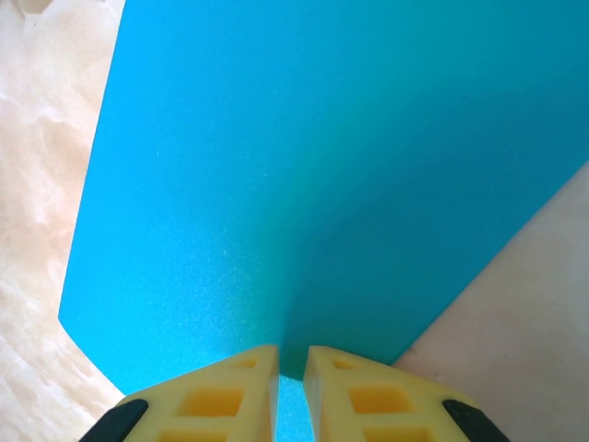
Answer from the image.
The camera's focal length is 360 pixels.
**distance the spot at pixel [96, 261] and the spot at pixel [171, 347]
Report lengths in centimetres.**
3.8

**Depth of the spot at pixel [244, 75] from the viewer (centimetres)?**
7.8

**For this image, determine the depth of the spot at pixel [52, 198]. Report lengths in centimetres.**
12.2

**How far is the spot at pixel [342, 328] from me, looking through this camera (centimetres)?**
8.4

**Which sits in front relative to the camera, the spot at pixel [300, 114] or the spot at pixel [96, 261]?**
spot at pixel [300, 114]

**How far is the spot at pixel [34, 53] from me, looking through this camera (centimetres)?**
10.6

**For this image, determine the depth of the spot at pixel [171, 347]. Report lengths in centimetres.**
11.3

